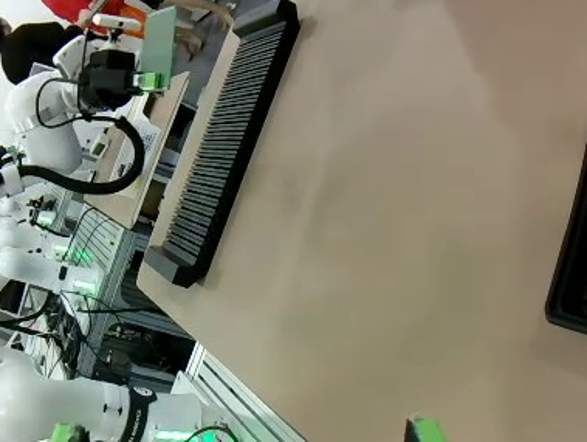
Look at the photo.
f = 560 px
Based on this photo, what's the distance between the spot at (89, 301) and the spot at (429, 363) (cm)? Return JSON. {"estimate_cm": 168.1}
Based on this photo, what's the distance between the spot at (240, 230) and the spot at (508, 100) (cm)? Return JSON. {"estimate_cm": 44.1}
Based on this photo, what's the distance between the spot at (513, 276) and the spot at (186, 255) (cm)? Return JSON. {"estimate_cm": 56.4}
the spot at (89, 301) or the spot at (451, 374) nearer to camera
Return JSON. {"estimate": "spot at (451, 374)"}
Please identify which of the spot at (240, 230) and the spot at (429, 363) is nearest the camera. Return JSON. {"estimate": "spot at (429, 363)"}
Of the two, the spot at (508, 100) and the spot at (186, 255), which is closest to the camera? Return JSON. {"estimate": "spot at (508, 100)"}
